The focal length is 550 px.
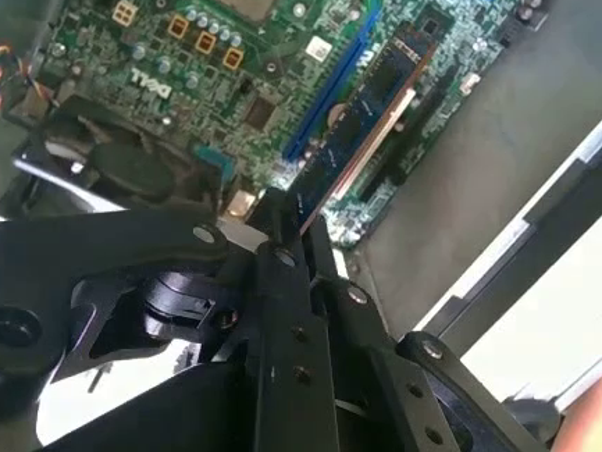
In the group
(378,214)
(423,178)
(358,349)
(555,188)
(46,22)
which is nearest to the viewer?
(358,349)

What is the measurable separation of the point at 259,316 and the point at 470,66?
30.7 cm

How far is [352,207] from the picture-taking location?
1.305ft

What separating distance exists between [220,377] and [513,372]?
0.49 meters

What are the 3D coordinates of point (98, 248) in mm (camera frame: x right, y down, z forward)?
(-34, 4, 90)

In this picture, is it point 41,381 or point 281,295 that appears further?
point 281,295

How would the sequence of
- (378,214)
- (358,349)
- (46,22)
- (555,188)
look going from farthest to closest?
(378,214) > (46,22) > (555,188) > (358,349)

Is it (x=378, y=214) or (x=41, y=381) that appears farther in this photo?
(x=378, y=214)

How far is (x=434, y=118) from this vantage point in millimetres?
370

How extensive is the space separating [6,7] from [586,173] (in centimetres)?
26.9

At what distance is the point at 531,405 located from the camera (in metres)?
0.53

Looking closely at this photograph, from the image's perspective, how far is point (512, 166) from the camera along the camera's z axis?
295 millimetres

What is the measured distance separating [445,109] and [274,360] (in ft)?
1.04

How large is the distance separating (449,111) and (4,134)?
26.7cm

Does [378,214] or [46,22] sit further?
[378,214]

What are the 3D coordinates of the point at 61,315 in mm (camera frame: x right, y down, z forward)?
(-33, 12, 73)

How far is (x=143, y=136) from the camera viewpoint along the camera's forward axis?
30.3 cm

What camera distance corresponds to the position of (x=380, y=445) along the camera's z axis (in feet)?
0.27

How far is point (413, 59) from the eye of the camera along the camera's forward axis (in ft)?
0.44

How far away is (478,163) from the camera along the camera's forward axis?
0.32 meters

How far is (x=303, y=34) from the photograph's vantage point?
0.34 meters

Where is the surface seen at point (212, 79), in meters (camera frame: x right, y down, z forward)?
(-0.056, -0.092, 0.346)

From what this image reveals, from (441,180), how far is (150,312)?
0.28 m
